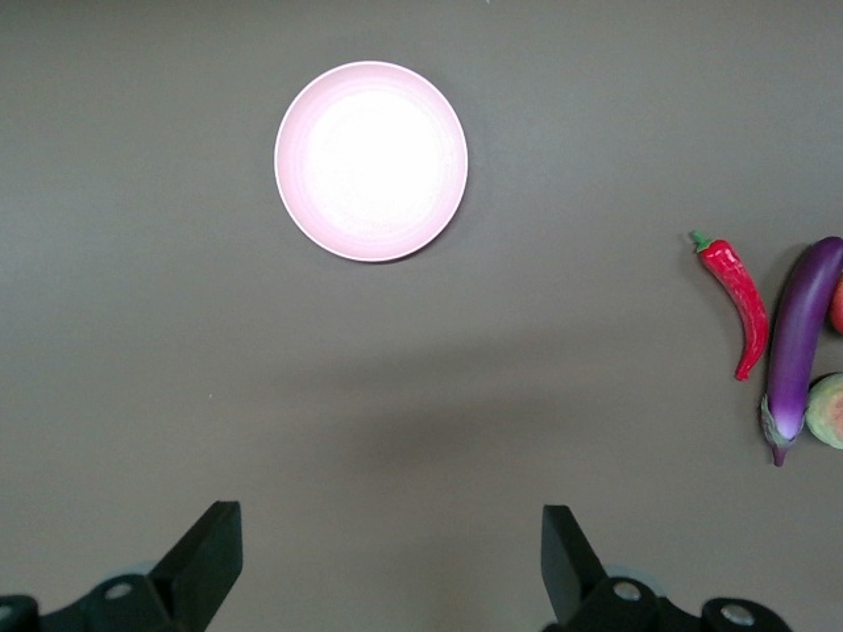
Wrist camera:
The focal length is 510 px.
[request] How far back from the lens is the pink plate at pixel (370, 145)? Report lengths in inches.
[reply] 20.8 inches
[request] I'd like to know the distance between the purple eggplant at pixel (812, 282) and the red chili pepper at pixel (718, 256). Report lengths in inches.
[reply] 3.6 inches
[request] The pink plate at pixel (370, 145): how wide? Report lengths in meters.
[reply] 0.196 meters
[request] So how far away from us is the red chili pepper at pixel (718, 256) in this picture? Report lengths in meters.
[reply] 0.526 meters
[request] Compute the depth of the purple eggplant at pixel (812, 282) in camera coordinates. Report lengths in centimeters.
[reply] 51.1 centimeters
